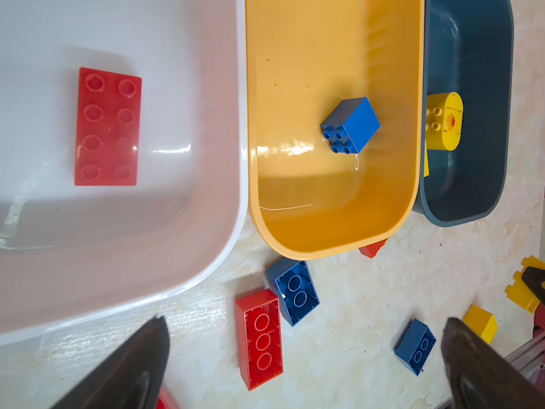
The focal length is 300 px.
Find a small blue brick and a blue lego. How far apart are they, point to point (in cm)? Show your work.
Small blue brick: at (416, 344), depth: about 36.0 cm
Blue lego: at (351, 126), depth: about 26.5 cm
Gap across the image: about 25.2 cm
Depth gap = 36.0 - 26.5 = 9.5 cm
Distance = sqrt(gap across the image^2 + depth gap^2) = sqrt(25.2^2 + 9.5^2) = 26.9 cm
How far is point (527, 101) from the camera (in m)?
0.526
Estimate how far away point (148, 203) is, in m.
0.210
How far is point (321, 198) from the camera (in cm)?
29.3
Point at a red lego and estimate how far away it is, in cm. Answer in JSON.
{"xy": [110, 93], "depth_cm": 17.9}
